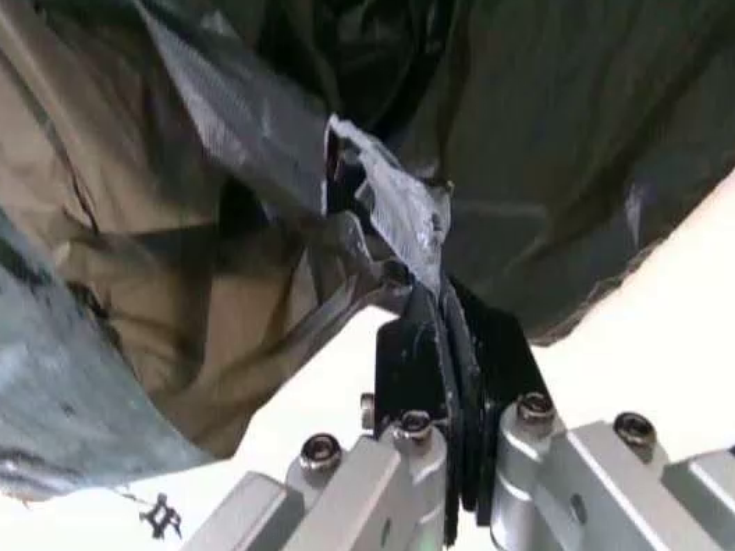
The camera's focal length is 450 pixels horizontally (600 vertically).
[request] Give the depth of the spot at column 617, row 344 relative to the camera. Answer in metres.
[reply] Around 0.390 m.
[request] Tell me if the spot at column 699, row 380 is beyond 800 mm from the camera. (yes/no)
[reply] No.
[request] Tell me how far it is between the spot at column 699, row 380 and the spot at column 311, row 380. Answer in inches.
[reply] ~14.7 in
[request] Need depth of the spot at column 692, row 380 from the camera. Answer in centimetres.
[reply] 40.7 cm.
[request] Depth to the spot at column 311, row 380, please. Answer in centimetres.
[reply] Roughly 45.4 cm.
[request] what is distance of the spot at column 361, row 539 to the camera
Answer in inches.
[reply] 2.6 in.
